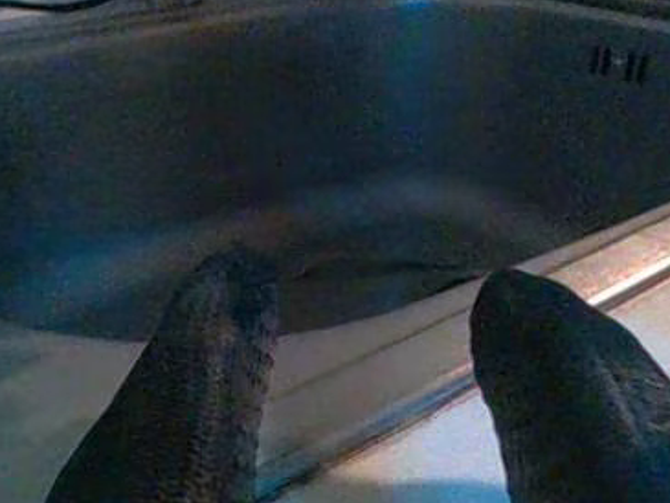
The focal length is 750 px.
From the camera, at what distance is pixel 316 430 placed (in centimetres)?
14.3

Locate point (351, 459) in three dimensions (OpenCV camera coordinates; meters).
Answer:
(0.003, 0.039, 0.139)

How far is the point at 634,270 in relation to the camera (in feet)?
0.666

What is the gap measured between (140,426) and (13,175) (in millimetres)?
418

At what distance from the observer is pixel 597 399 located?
72mm

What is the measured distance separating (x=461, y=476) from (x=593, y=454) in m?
0.072

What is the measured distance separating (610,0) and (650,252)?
1.215 ft

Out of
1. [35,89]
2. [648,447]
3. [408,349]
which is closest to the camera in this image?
[648,447]

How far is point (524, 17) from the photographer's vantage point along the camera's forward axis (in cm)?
54.6

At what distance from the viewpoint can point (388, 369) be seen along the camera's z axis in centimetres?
16.0

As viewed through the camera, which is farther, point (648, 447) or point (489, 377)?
point (489, 377)

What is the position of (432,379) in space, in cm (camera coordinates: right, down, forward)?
(2.1, 2.7, 15.9)

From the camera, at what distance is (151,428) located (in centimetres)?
6.9

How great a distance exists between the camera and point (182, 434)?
6.8 cm

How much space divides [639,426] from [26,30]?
48.4cm

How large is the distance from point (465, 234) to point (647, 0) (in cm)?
21.1

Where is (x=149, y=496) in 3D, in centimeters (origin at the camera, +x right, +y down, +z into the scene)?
(-1.6, 2.1, 6.3)

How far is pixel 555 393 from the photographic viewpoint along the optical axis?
0.077 m

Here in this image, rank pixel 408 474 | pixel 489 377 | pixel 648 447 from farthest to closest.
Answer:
pixel 408 474 → pixel 489 377 → pixel 648 447

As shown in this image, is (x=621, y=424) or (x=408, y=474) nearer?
(x=621, y=424)

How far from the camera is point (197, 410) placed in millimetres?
70

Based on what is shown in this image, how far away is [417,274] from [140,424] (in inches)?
19.67

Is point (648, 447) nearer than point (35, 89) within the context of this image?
Yes
